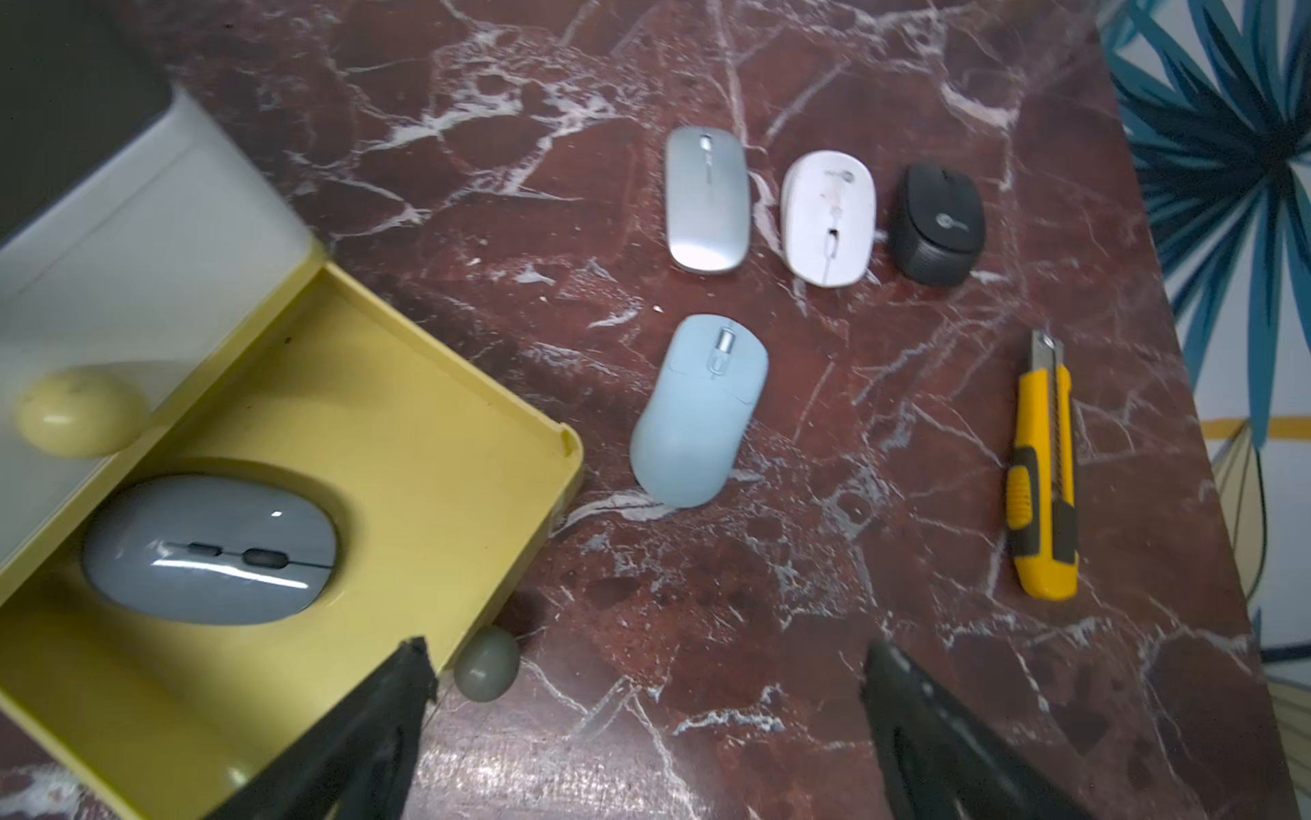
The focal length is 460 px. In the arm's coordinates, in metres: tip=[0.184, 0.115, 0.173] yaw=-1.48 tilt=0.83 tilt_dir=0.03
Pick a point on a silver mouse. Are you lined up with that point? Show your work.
Silver mouse: pixel (707, 186)
Spot straight below the gripper: (624, 622)
Offset right in the image ~ 0.047 m
Offset up in the image ~ 0.249 m
Image right, in the arm's axes = (cos(yaw), sin(yaw)) = (cos(-1.48), sin(-1.48)) = (0.091, -0.996)
Image up, in the arm's axes = (-sin(yaw), cos(yaw)) = (0.996, 0.091)
Move = offset right * image right + offset up * image up = 0.047 * (0.091, -0.996) + 0.249 * (0.996, 0.091) = (0.252, -0.024) m
Goal = tip + move = (0.184, 0.115) + (0.252, -0.024) = (0.436, 0.091) m
Length of the move = sqrt(0.252**2 + (-0.024)**2) = 0.253 m
Lined up (within 0.02 m)? 0.253 >= 0.02, so no
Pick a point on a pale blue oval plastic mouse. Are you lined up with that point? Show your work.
Pale blue oval plastic mouse: pixel (689, 431)
Spot straight below the gripper: (624, 622)
Offset right in the image ~ 0.031 m
Offset up in the image ~ 0.090 m
Image right, in the arm's axes = (cos(yaw), sin(yaw)) = (cos(-1.48), sin(-1.48)) = (0.091, -0.996)
Image up, in the arm's axes = (-sin(yaw), cos(yaw)) = (0.996, 0.091)
Move = offset right * image right + offset up * image up = 0.031 * (0.091, -0.996) + 0.090 * (0.996, 0.091) = (0.092, -0.023) m
Goal = tip + move = (0.184, 0.115) + (0.092, -0.023) = (0.276, 0.092) m
Length of the move = sqrt(0.092**2 + (-0.023)**2) = 0.095 m
Lined up (within 0.02 m)? 0.095 >= 0.02, so no
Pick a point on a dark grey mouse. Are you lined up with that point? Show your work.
Dark grey mouse: pixel (198, 548)
Spot straight below the gripper: (624, 622)
Offset right in the image ~ -0.195 m
Offset up in the image ~ 0.029 m
Image right, in the arm's axes = (cos(yaw), sin(yaw)) = (cos(-1.48), sin(-1.48)) = (0.091, -0.996)
Image up, in the arm's axes = (-sin(yaw), cos(yaw)) = (0.996, 0.091)
Move = offset right * image right + offset up * image up = -0.195 * (0.091, -0.996) + 0.029 * (0.996, 0.091) = (0.011, 0.197) m
Goal = tip + move = (0.184, 0.115) + (0.011, 0.197) = (0.195, 0.312) m
Length of the move = sqrt(0.011**2 + 0.197**2) = 0.197 m
Lined up (within 0.02 m)? 0.197 >= 0.02, so no
